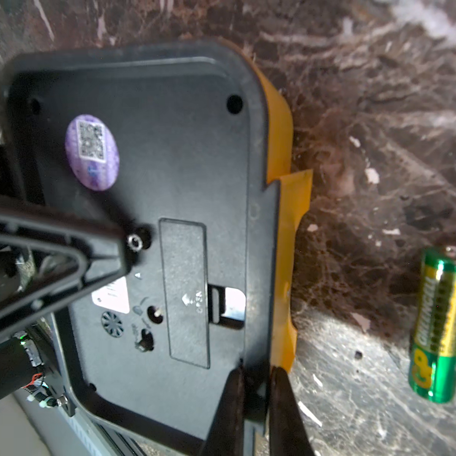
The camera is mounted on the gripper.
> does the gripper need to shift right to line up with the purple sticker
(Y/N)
N
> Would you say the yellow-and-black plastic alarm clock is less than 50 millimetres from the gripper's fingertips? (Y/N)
N
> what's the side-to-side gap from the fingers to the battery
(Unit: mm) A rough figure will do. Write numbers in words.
right: fifty-eight millimetres
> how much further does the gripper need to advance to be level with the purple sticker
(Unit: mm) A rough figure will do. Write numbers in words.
thirty-nine millimetres
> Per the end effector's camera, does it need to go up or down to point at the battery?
up
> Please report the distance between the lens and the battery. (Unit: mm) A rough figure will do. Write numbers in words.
seventy-nine millimetres
